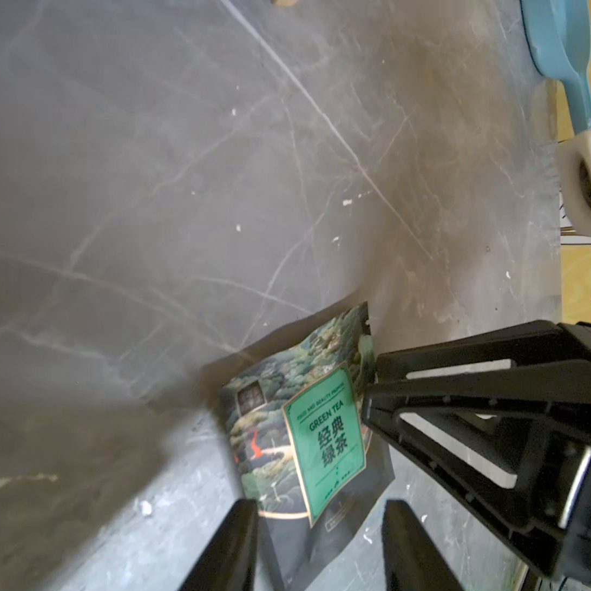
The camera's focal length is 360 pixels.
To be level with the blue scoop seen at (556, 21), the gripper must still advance 12.3 in.
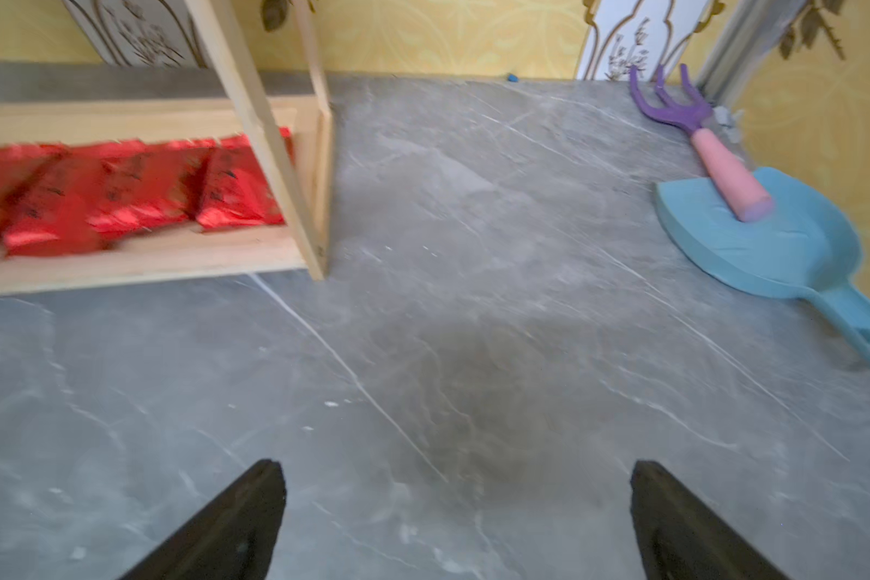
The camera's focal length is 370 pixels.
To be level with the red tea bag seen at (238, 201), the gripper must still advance 7.0 in.
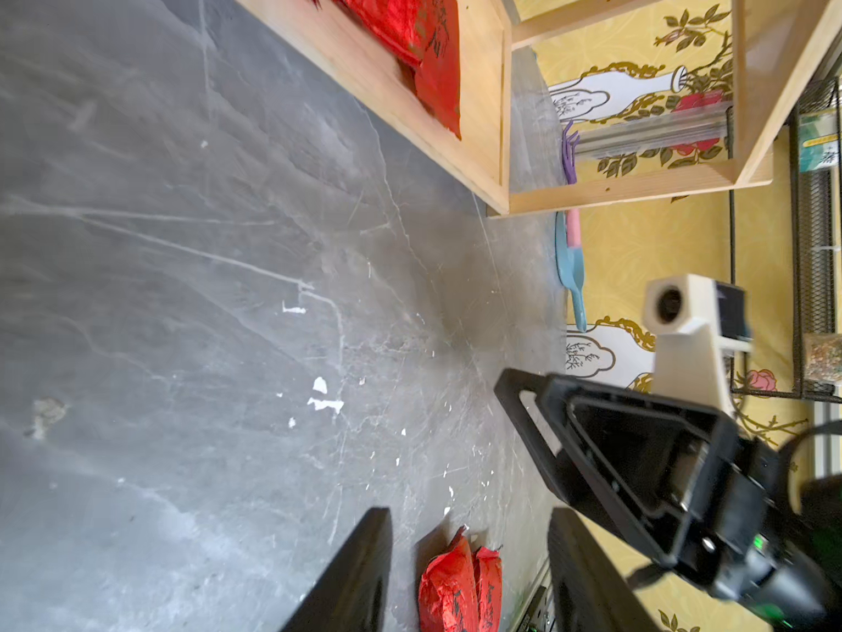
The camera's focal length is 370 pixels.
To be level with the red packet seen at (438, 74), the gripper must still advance 7.6 in.
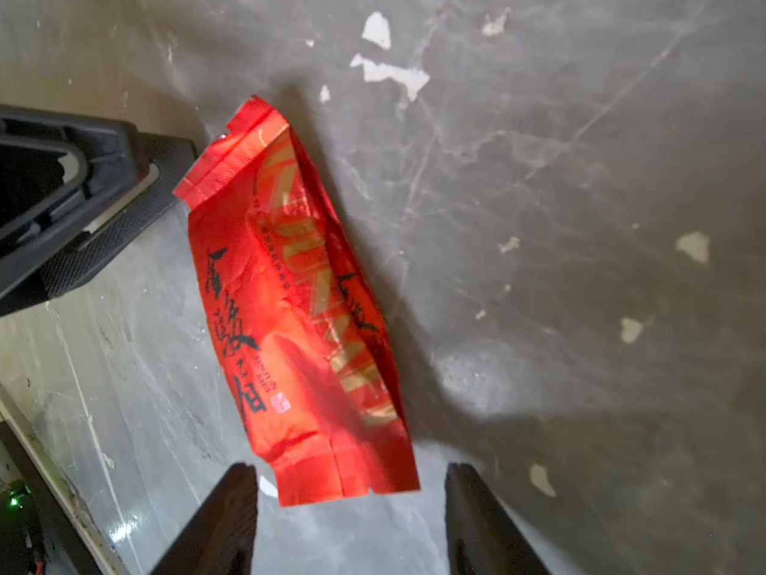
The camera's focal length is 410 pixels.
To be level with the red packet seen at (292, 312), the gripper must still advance 1.2 in.
